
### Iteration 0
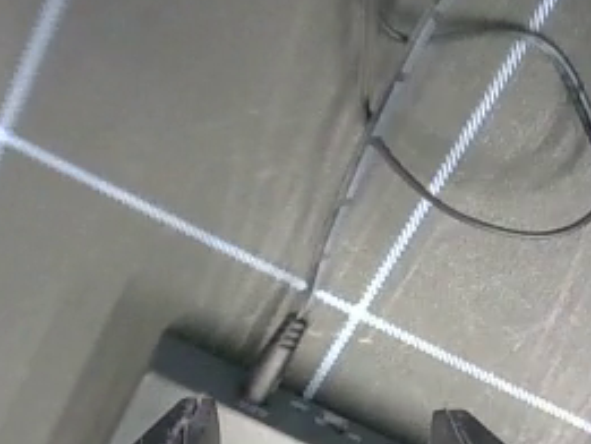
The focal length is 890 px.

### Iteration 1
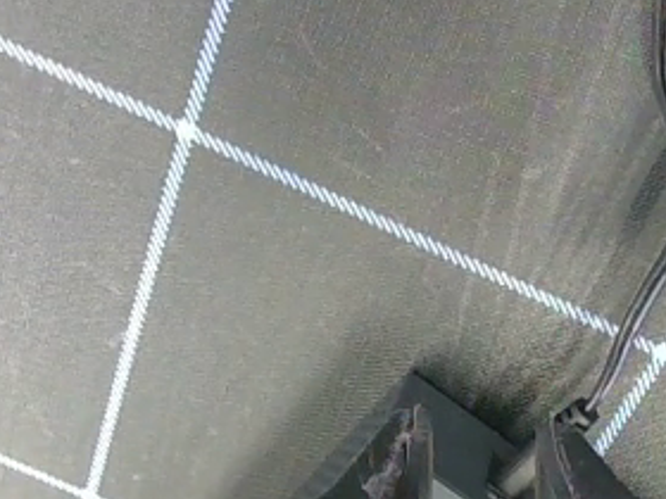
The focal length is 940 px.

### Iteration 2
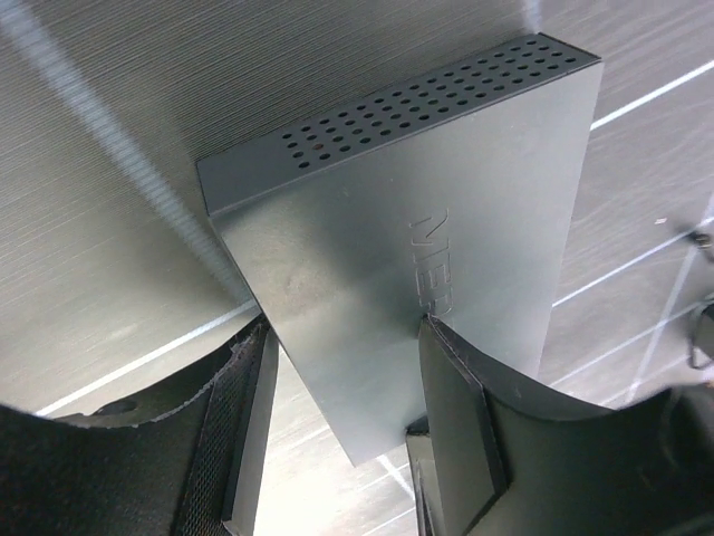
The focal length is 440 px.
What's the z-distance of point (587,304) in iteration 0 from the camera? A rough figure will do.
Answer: about 24cm
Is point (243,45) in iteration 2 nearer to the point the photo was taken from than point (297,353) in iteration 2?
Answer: yes
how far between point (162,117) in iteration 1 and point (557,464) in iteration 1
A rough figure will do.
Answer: about 11cm
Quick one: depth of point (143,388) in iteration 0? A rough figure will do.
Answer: about 22cm
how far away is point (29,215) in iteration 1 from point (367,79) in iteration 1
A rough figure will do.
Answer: about 8cm
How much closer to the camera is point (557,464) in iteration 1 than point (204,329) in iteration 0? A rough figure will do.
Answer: 13cm
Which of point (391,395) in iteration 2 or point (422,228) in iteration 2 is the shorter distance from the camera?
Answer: point (422,228) in iteration 2
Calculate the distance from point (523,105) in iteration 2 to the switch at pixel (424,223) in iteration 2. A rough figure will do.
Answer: about 4cm
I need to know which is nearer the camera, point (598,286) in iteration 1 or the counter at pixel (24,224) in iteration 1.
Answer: point (598,286) in iteration 1
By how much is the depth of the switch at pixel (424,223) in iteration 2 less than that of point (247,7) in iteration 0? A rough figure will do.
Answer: 10cm
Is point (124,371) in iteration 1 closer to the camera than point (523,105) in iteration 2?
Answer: no
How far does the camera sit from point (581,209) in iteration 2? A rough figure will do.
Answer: about 18cm
